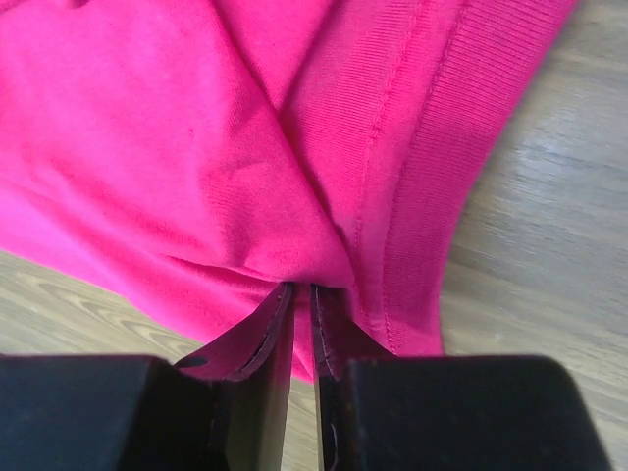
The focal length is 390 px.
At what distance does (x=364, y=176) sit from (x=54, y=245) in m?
0.168

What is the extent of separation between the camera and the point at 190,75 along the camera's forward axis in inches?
4.41

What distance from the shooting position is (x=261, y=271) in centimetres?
14.4

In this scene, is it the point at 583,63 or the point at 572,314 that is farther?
the point at 572,314

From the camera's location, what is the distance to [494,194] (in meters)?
0.108

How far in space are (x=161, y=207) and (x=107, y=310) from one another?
0.127 metres

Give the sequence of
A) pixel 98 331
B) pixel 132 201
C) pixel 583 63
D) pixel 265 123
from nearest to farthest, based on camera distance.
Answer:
pixel 583 63 → pixel 265 123 → pixel 132 201 → pixel 98 331

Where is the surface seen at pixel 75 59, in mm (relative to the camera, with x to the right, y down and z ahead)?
(-78, -58, 124)

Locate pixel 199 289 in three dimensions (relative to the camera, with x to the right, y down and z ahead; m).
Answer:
(-0.049, 0.022, 0.165)

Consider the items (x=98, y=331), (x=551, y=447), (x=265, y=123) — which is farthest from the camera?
(x=98, y=331)

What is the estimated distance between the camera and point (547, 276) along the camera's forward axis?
119 millimetres

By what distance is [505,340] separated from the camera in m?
0.142

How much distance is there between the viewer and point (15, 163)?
0.155 meters

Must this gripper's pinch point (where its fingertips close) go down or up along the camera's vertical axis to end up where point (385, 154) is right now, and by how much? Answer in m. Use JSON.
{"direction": "up", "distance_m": 0.043}

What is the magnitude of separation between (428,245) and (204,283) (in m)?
0.091

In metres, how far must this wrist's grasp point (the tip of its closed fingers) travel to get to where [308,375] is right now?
0.045

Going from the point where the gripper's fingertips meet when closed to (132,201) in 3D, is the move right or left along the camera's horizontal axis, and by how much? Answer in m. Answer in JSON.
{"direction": "left", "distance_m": 0.065}

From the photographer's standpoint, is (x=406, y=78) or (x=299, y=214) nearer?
(x=406, y=78)

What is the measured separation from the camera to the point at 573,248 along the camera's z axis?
0.110m

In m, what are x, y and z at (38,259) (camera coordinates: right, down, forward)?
(-0.152, 0.012, 0.211)

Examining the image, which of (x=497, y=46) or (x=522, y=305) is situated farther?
(x=522, y=305)

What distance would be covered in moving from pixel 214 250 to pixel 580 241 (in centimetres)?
11.6

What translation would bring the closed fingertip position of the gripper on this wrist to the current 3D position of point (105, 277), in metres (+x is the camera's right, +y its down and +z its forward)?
(-0.097, 0.000, 0.037)

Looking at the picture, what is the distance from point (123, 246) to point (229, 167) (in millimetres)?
74

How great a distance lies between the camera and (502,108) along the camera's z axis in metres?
0.092

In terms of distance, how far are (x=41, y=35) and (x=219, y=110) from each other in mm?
67

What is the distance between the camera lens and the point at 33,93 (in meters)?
0.138
